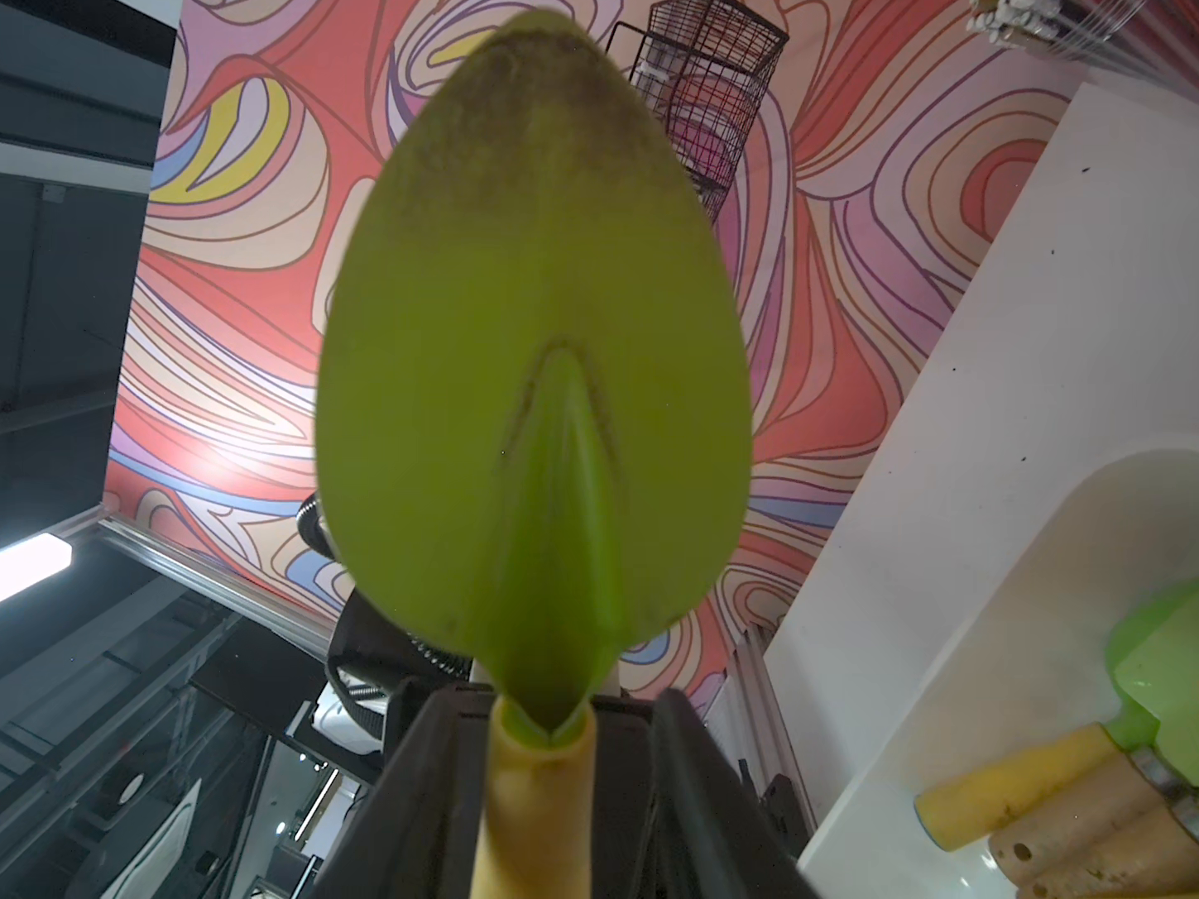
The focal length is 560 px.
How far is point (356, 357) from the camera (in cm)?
8.6
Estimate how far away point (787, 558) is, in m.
0.70
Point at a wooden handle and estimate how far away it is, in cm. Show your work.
Location: (969, 807)
Endpoints: (924, 827), (1114, 744)
Span in pixels = √((1114 - 924)² + (827 - 744)²) = 207 px
Real span ≈ 9.8 cm
Distance = focal length × real span / span in pixels = 560 × 9.8 / 207 = 26.5 cm
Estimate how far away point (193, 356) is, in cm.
76.2
